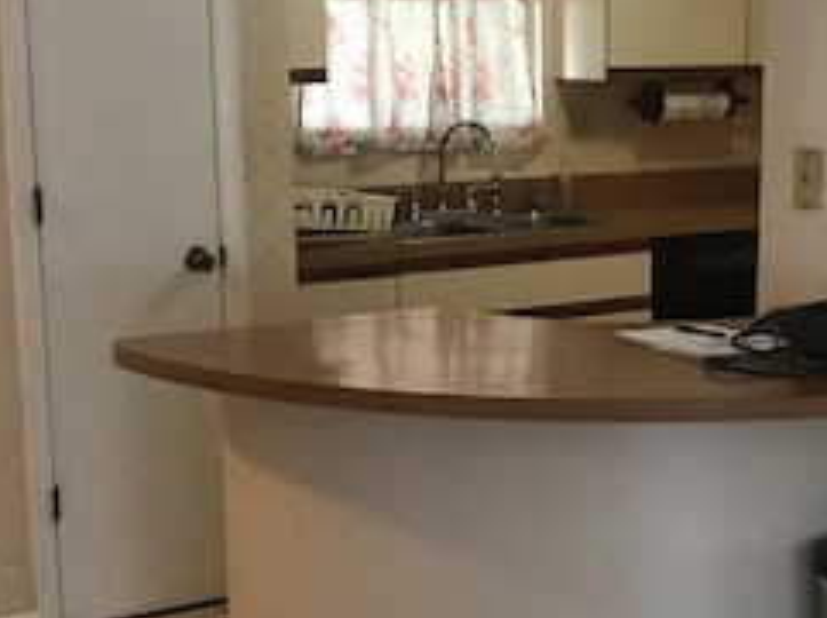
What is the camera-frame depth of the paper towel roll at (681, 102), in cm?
621.1
